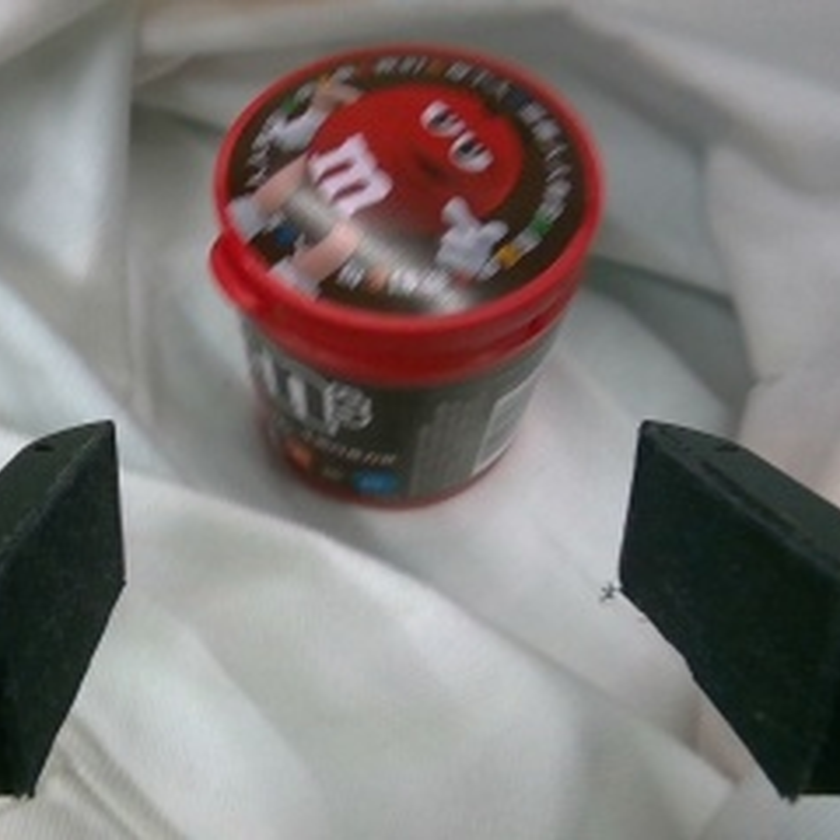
In this picture, how far from the camera is the red lid?
Answer: approx. 12.0 centimeters
Grasp planning: width of the red lid?
Answer: approx. 6.0 centimeters
